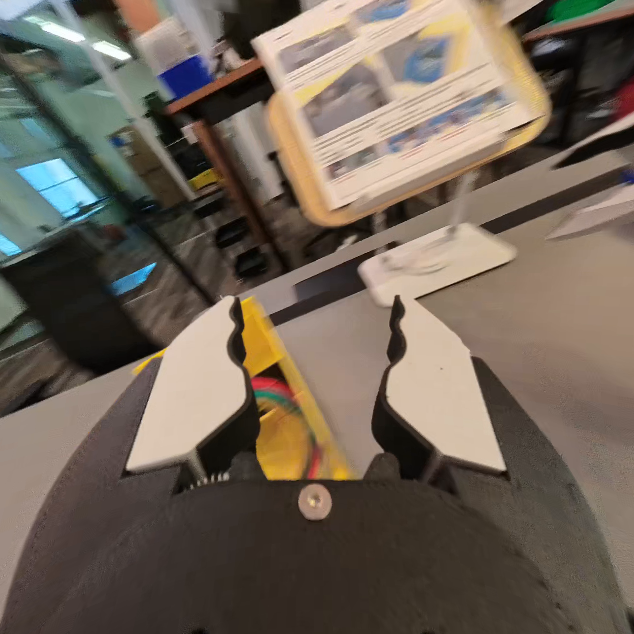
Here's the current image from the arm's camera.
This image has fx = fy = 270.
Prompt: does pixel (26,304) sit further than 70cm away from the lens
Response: yes

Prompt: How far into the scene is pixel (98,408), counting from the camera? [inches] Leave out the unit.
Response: 26

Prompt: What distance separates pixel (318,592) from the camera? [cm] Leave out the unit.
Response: 4

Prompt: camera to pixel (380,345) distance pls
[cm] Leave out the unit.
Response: 40

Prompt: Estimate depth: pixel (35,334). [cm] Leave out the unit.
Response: 348

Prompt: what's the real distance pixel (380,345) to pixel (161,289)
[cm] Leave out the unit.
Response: 323

